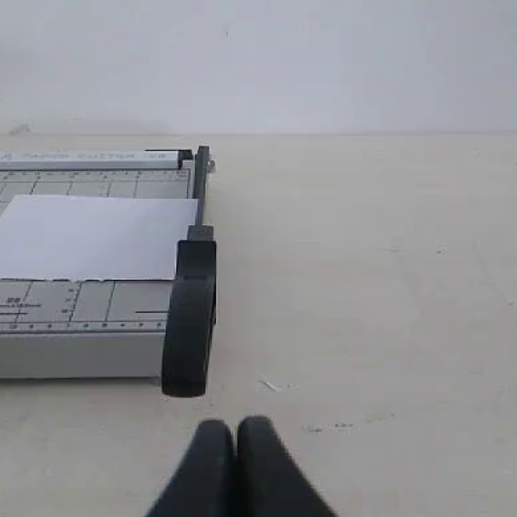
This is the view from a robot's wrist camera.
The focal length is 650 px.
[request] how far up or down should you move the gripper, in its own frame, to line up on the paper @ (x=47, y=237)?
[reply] down 49mm
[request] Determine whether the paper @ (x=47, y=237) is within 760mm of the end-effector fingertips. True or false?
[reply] true
